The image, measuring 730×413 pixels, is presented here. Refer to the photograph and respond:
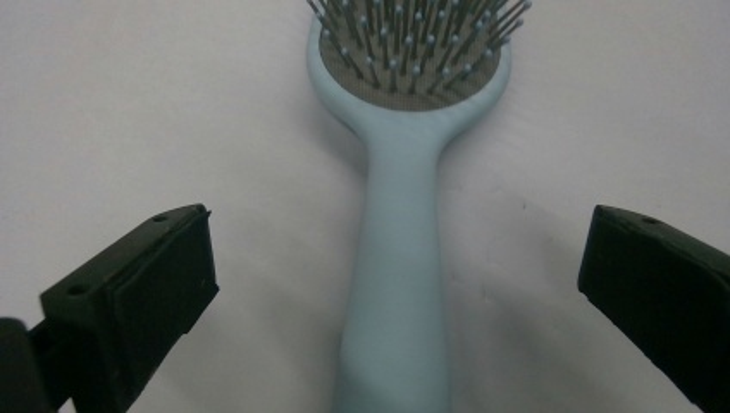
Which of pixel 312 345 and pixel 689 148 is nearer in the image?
pixel 312 345

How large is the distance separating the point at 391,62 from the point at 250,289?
0.08 metres

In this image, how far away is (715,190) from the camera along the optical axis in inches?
4.94

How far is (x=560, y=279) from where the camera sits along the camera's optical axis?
4.49 inches

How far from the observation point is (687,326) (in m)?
0.07

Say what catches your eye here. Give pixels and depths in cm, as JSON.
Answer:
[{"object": "handle", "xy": [396, 258], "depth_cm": 9.6}]

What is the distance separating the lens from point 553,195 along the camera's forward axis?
12.5cm

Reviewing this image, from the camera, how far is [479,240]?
11.9cm

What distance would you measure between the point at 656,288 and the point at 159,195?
138mm

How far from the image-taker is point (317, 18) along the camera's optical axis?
12.6cm

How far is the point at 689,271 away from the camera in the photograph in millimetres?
63

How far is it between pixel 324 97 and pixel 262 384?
88 mm

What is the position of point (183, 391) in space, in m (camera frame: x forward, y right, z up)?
(0.103, -0.050, -0.051)

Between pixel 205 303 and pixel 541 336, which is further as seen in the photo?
pixel 541 336

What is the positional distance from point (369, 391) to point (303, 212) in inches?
2.34

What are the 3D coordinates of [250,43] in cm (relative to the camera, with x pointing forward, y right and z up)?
(15.2, -4.6, 6.6)

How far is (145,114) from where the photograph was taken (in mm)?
139
